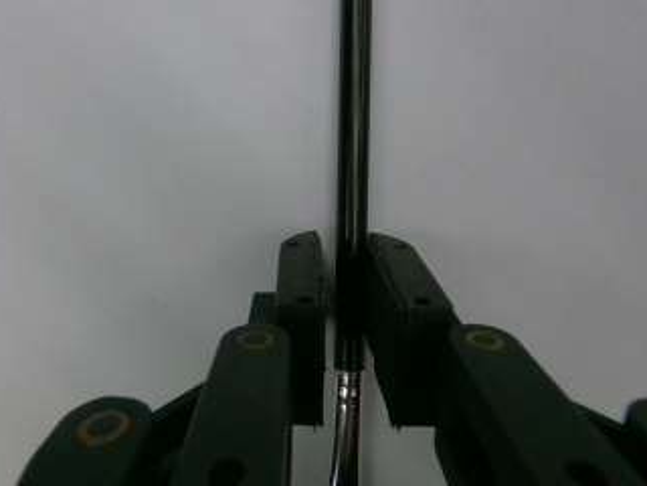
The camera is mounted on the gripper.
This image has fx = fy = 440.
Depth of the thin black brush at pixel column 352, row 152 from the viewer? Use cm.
10.4 centimetres
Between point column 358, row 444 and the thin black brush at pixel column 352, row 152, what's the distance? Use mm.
67 millimetres
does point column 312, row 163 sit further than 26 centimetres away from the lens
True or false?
False
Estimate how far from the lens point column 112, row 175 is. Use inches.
4.2 inches
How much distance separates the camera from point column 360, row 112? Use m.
0.104 metres
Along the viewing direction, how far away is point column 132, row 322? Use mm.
110 millimetres
